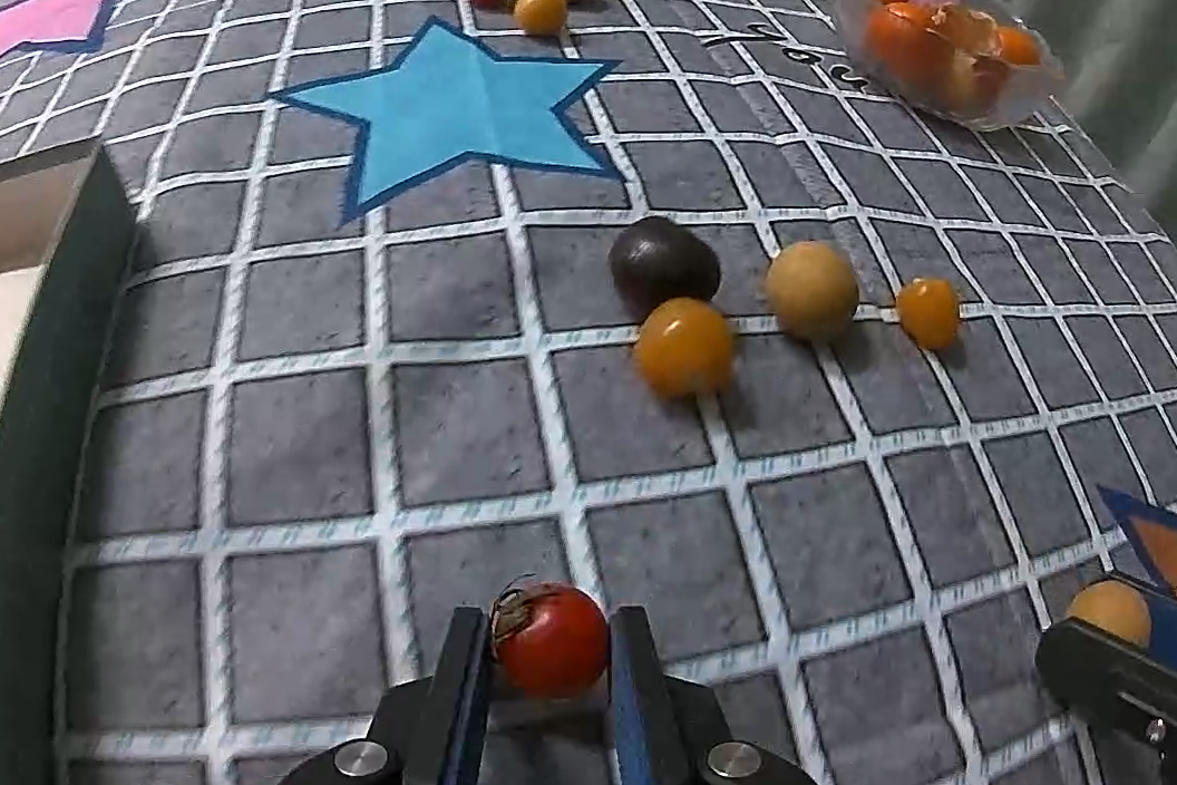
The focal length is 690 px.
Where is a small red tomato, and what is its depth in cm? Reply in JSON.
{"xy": [552, 640], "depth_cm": 11.0}
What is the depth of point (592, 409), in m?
0.16
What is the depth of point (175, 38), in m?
0.25
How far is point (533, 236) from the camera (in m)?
0.19
